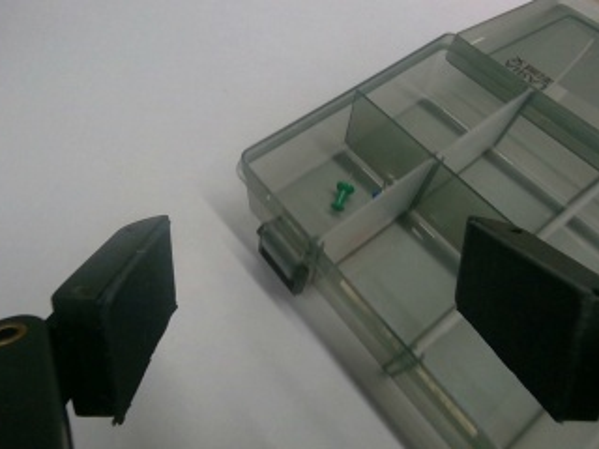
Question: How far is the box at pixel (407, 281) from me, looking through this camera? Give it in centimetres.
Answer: 18.5 centimetres

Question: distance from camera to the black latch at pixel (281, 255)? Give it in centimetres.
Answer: 15.9 centimetres

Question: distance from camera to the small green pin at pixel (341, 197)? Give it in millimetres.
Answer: 197 millimetres

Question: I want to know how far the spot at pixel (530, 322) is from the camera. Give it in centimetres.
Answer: 7.8 centimetres

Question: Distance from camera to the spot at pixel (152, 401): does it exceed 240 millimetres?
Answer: no

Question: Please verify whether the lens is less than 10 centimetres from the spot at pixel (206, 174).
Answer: no

